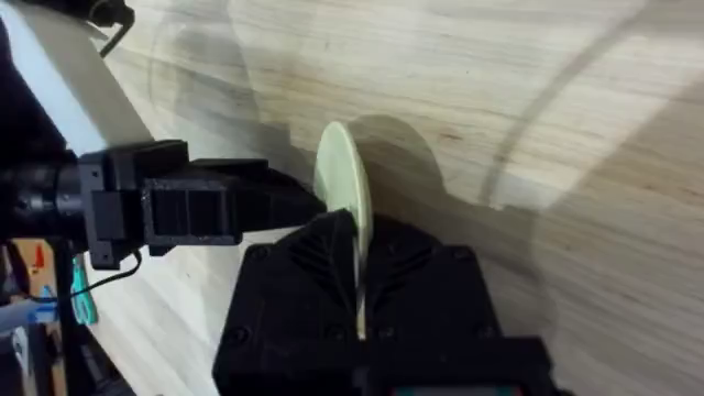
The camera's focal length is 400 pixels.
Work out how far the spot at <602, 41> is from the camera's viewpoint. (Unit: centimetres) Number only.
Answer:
16.0
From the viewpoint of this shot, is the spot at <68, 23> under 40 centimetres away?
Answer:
yes
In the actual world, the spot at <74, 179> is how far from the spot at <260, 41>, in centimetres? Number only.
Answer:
15.0
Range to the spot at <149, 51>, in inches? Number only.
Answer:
15.8
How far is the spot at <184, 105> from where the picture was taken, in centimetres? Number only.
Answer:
37.4
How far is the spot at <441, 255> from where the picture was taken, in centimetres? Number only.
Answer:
15.4
